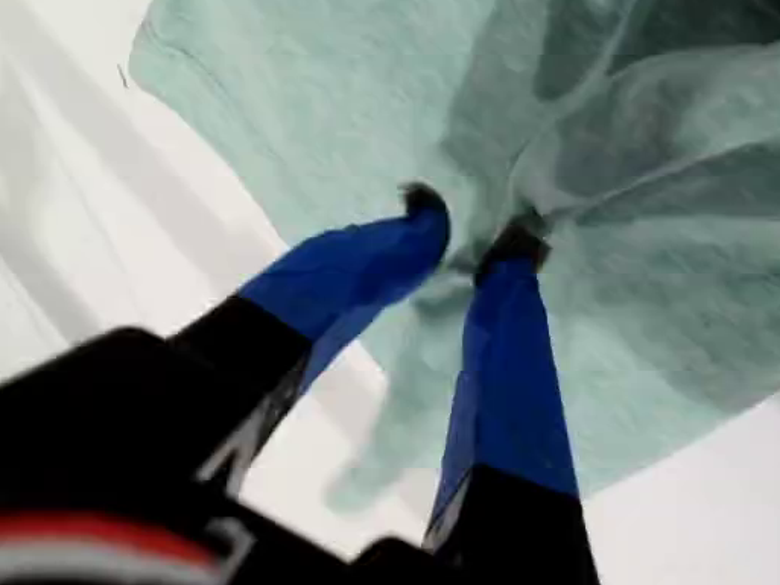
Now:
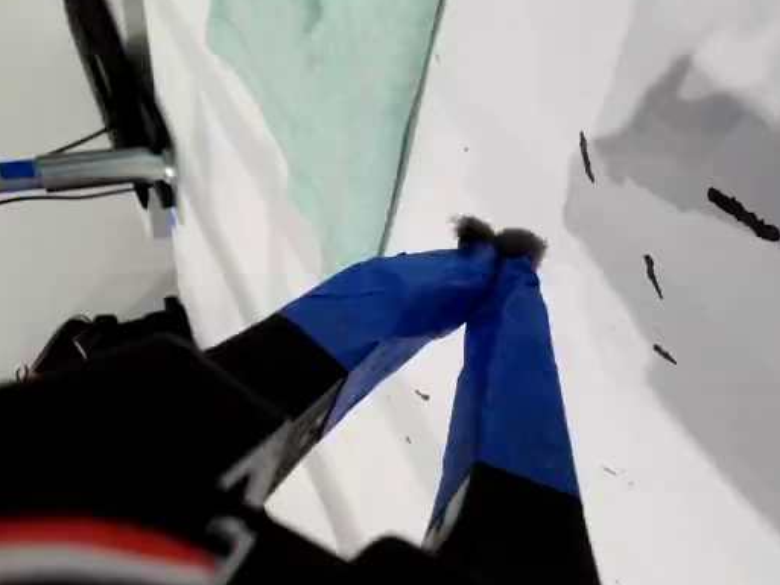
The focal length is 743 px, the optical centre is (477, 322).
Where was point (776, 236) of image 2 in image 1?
out of view
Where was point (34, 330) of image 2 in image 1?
out of view
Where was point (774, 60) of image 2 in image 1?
out of view
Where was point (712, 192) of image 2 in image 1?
out of view
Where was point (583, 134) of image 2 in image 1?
out of view
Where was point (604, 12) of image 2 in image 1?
out of view
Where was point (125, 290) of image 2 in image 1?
out of view
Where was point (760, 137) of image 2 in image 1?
out of view
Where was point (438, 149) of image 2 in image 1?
out of view
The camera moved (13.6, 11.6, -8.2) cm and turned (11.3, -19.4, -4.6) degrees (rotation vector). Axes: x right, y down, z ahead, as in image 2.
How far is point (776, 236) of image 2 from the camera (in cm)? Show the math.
Same point in image 1: out of view, so can't triangulate
Depth ≈ 12.4 cm
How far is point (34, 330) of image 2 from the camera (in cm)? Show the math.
Same point in image 1: out of view, so can't triangulate
Depth ≈ 89.2 cm
